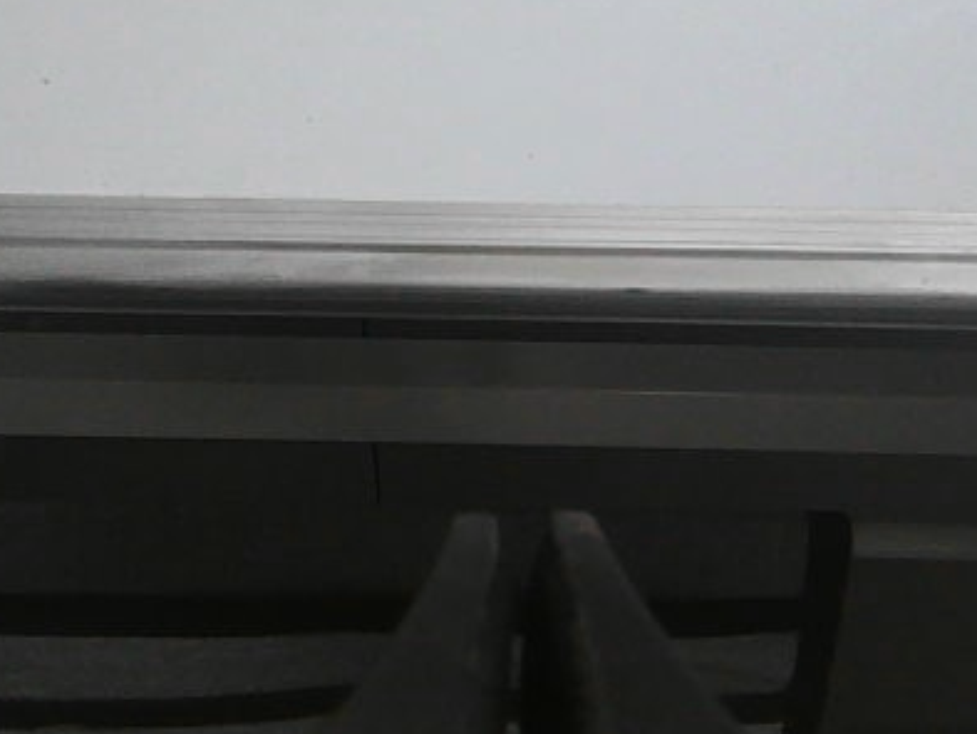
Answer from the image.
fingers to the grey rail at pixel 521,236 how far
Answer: About 12.6 cm.
